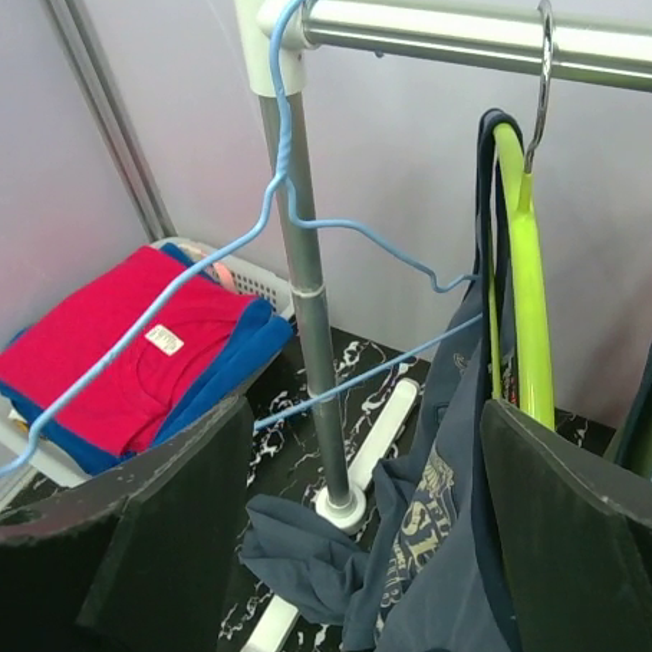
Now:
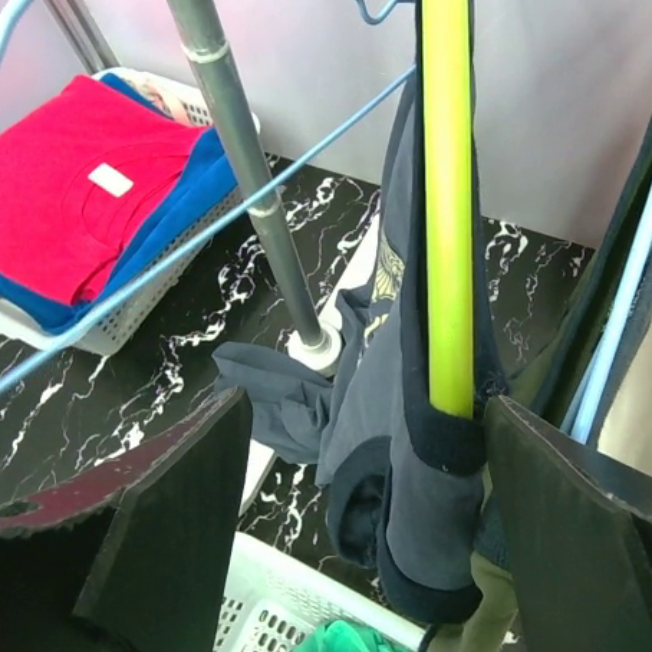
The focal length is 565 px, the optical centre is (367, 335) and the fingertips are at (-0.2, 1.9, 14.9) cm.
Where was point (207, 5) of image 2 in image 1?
[315, 261]
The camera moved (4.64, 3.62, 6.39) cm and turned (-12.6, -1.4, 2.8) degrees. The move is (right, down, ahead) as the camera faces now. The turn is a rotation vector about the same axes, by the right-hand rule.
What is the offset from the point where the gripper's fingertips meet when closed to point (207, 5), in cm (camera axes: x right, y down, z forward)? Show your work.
Same point in image 1: (315, 261)
Lens distortion: small
Without the rotation = (315, 261) rotated by (12.6, 1.4, -2.8) degrees = (320, 132)
Shift in y = 132 - 5 = 127 px
Pixels from centre = 132 - 335 = -203 px
Depth = (focal length × move down - pixels from centre × move ahead) / shift = (565 × 3.62 - (-203) × 6.39) / 127 = (2045.3 - (-1297.17)) / 127 = 3342.47 / 127 = 26.3 cm
Right of the camera ≈ -7.6 cm
Down from the camera ≈ -15.5 cm
From the fingertips = (right, down, depth) - fingertips = (-7.6, -15.5, 26.3) - (-0.2, 1.9, 14.9) = (-7.4, -17.4, 11.4) cm
Would the fingertips close on that exact spot? no
